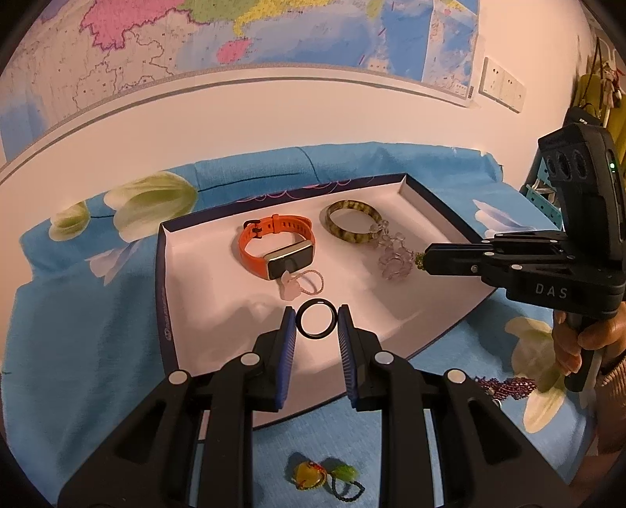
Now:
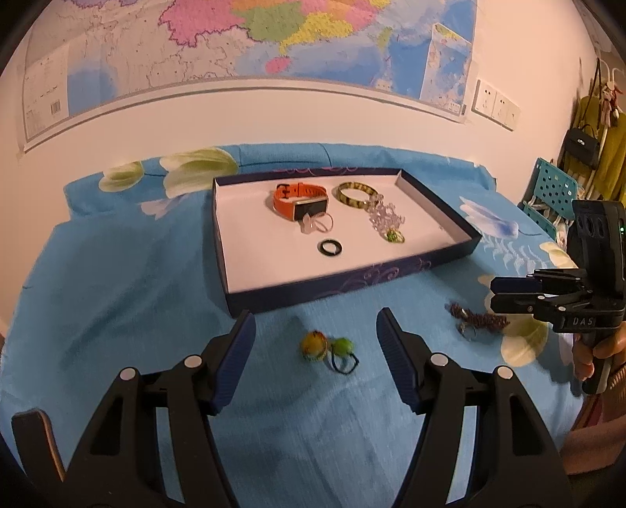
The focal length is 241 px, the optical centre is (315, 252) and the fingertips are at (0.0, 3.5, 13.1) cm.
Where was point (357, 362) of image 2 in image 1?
[363, 489]
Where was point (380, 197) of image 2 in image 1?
[384, 224]
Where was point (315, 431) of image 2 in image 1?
out of view
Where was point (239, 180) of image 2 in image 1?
[194, 221]
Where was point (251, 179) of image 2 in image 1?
[210, 218]
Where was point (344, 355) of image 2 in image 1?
[346, 481]
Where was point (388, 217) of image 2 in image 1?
[397, 254]
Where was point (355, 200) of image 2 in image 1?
[351, 233]
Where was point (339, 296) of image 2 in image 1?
[338, 402]
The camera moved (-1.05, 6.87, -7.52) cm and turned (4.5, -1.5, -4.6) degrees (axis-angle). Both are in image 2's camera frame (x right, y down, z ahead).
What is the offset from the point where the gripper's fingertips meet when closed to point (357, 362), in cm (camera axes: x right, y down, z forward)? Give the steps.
Same point in image 1: (363, 489)
Lens distortion: too large to triangulate
Depth by eye ≈ 14.7 cm
Right of the camera ≈ 2.8 cm
Down from the camera ≈ 7.3 cm
Offset = (right, down, depth) - fingertips = (2.8, 7.3, 14.7) - (0.0, 3.5, 13.1) = (2.8, 3.8, 1.6) cm
Would closing now pinch that exact spot? no
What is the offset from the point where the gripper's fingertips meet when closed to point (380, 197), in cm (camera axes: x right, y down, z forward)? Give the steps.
Same point in image 1: (384, 224)
Lens distortion: small
Corrected for the turn = (384, 224) rotated by (-4.5, 1.5, 4.6) degrees = (392, 249)
Parallax in y = 249 - 197 = 52 px
Pixels from centre = 249 - 252 = -3 px
Depth = (focal length × move down - pixels from centre × move ahead) / parallax = (241 × 6.87 - (-3) × (-7.52)) / 52 = (1655.67 - 22.56) / 52 = 1633.11 / 52 = 31.4 cm
Right of the camera ≈ 8.9 cm
Down from the camera ≈ -7.4 cm
Offset = (right, down, depth) - fingertips = (8.9, -7.4, 31.4) - (0.0, 3.5, 13.1) = (8.9, -10.9, 18.3) cm
Would closing now pinch that exact spot? no
